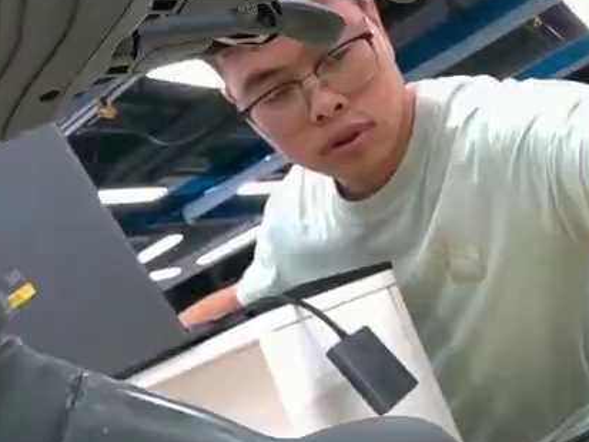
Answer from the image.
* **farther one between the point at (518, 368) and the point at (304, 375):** point at (518, 368)
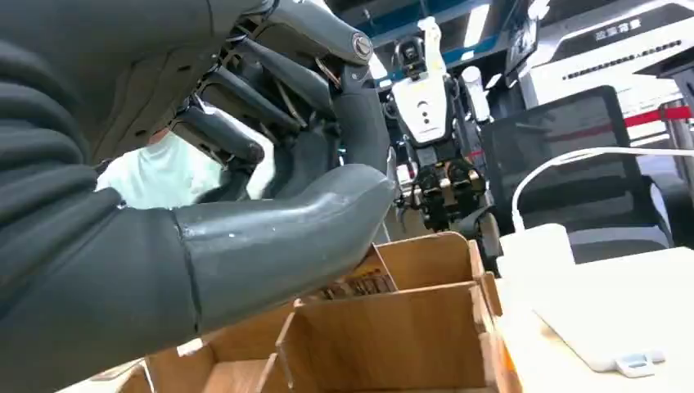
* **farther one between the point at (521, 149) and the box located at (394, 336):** point at (521, 149)
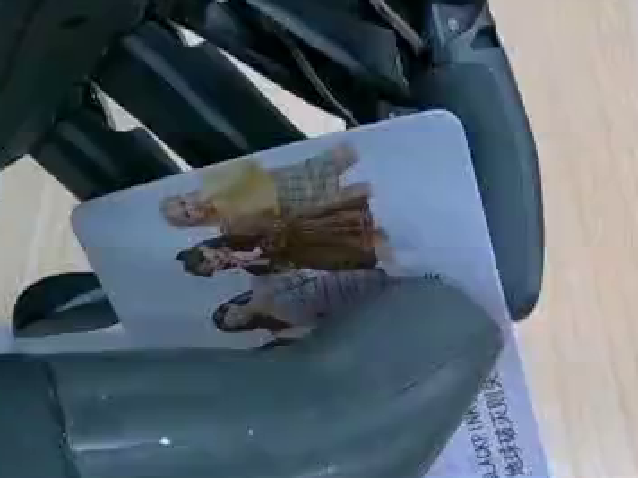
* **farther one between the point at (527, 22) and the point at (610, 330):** point at (527, 22)
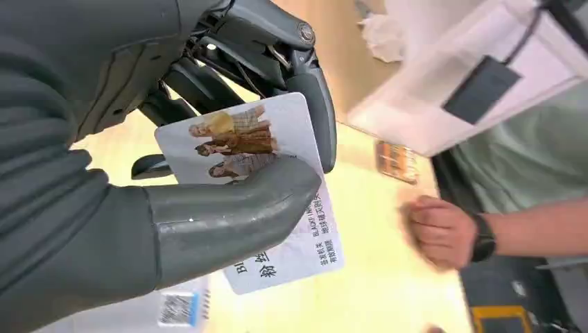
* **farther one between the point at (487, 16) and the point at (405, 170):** point at (405, 170)
